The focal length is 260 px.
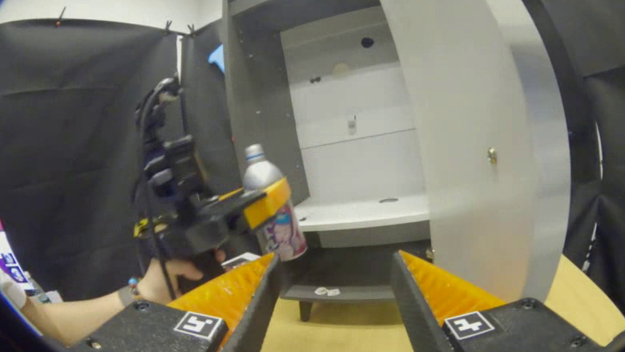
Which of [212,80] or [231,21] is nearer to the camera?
[231,21]

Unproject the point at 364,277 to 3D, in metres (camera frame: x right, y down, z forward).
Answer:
(0.121, 0.284, 0.578)

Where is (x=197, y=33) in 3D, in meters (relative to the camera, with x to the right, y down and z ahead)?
(-0.649, -0.853, 1.091)

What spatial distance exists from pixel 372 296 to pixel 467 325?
48.9 centimetres

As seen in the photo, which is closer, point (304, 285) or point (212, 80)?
point (304, 285)

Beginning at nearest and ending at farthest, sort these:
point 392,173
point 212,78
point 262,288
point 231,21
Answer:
point 262,288, point 231,21, point 392,173, point 212,78

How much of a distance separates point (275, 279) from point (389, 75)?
669 mm

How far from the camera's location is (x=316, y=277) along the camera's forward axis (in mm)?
611

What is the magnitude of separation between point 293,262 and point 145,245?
45.3cm

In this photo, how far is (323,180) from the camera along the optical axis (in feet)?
2.497

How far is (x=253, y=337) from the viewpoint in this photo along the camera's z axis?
87 millimetres

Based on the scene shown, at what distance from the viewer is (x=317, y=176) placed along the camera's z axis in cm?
76.3

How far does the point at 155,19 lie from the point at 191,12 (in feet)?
1.084

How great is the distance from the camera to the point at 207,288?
108 mm

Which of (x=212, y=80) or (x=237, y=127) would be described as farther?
(x=212, y=80)

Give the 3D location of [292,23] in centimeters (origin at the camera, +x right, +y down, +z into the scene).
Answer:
(-7.0, -51.7, 64.8)

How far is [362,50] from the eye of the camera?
643mm

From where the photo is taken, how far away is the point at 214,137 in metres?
1.103

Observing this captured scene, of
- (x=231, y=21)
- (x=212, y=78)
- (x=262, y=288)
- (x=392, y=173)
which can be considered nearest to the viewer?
(x=262, y=288)

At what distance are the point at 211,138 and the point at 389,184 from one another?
82.7 cm

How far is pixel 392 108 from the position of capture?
0.656 metres

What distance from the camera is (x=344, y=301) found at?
1.622ft
